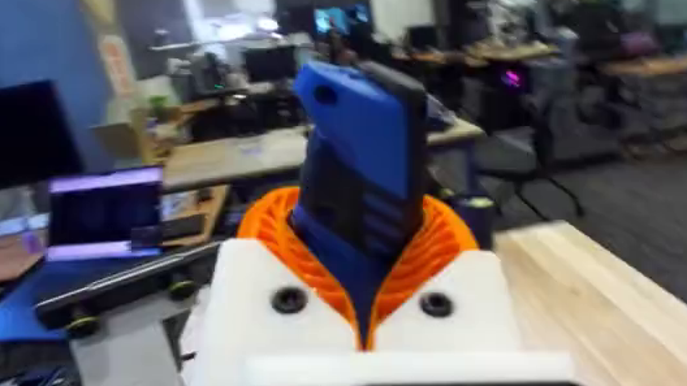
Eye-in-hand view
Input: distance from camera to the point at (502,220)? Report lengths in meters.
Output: 3.05 m
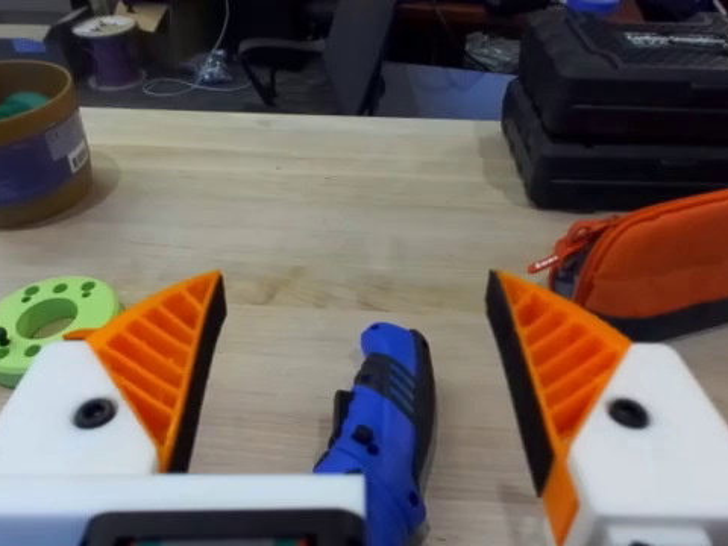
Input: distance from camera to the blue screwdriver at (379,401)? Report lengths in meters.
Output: 0.30 m
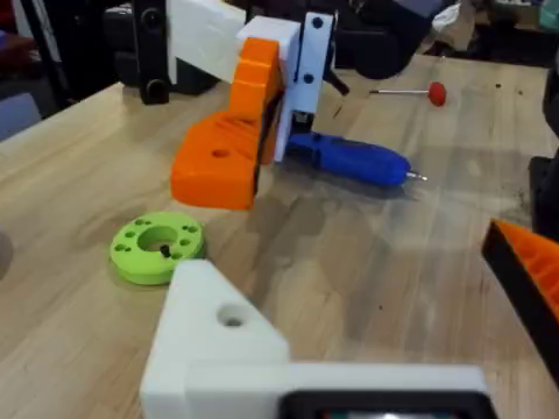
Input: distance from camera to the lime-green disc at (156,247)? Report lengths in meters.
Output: 0.42 m
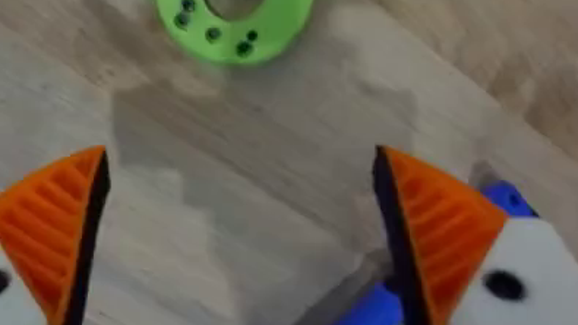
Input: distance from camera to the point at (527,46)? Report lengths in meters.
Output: 0.35 m
